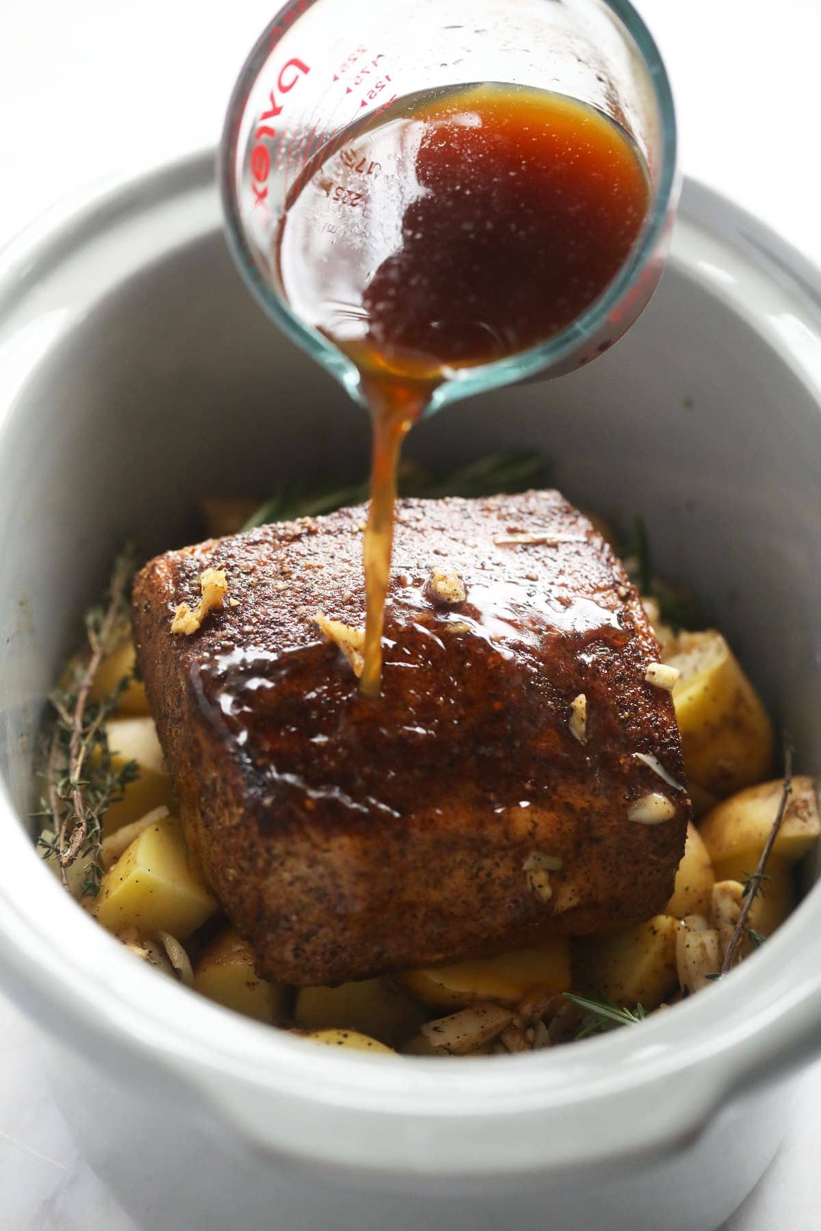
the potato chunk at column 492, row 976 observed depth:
0.46 meters
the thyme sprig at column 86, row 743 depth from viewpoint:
0.50 meters
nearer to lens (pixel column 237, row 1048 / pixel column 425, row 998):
Pixel column 237, row 1048
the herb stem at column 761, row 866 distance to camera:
0.48 meters
